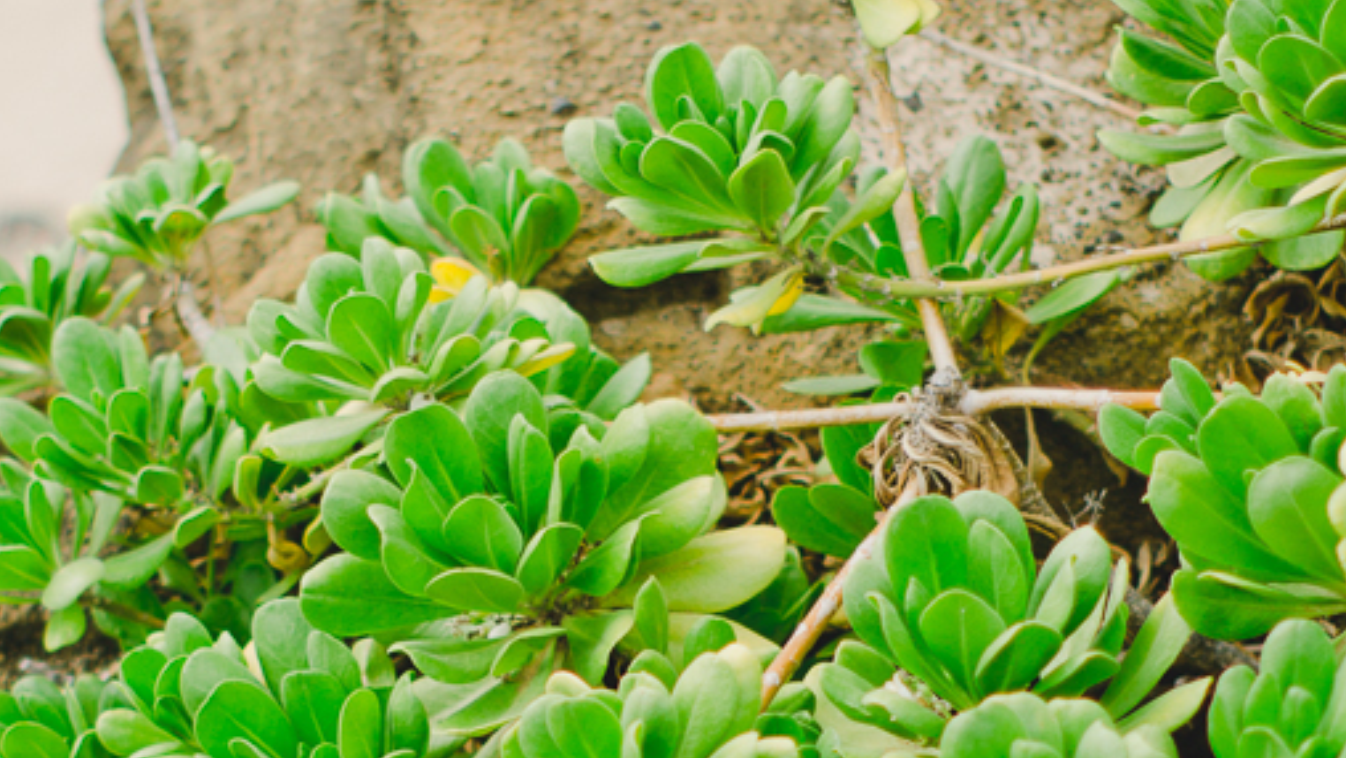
The z-distance from the camera to the plant stem at [910, 221] is seventy-three centimetres.
Between pixel [377, 504] and pixel [944, 308], the one that comes first in depth is pixel [377, 504].
From the camera's viewpoint, the farther of pixel [639, 738] and pixel [1286, 322] is pixel [1286, 322].
The real-world distance between the plant stem at [910, 221] and pixel [377, 504] is approximately twenty-one centimetres.
Pixel [944, 308] and pixel [1286, 322] sit about fourteen centimetres from each other.
